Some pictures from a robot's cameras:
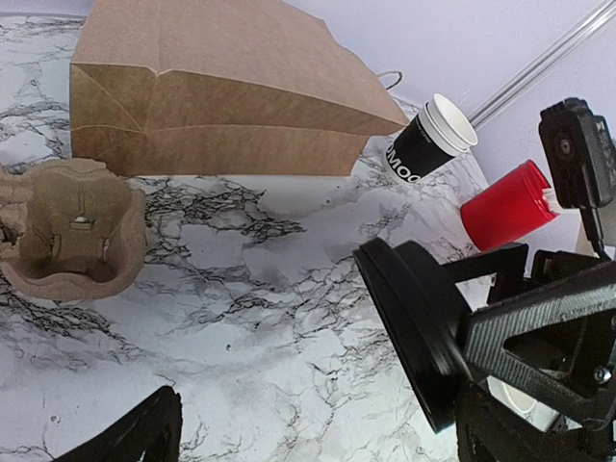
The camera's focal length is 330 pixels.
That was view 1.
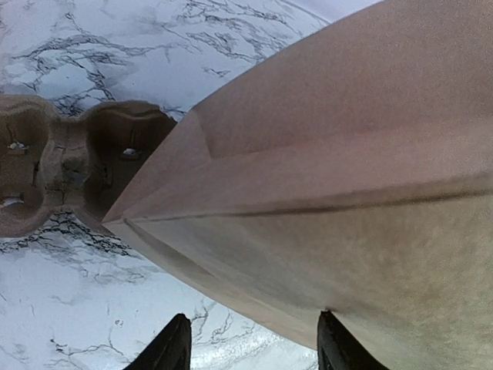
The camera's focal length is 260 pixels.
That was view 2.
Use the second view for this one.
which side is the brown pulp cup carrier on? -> left
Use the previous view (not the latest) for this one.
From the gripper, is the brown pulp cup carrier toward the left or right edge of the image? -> left
